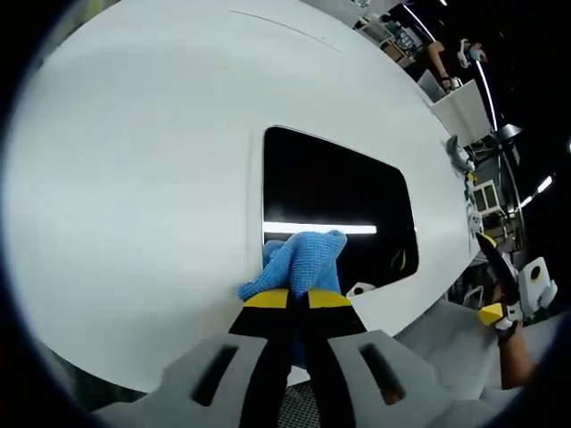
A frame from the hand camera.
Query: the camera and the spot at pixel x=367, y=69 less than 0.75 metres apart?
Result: Yes.
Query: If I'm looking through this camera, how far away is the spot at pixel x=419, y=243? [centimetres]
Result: Approx. 25.3 centimetres.
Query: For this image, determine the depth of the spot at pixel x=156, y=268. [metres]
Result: Approx. 0.101 metres.
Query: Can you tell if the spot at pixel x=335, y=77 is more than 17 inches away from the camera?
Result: No.
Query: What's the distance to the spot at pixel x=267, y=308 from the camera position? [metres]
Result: Approx. 0.091 metres.
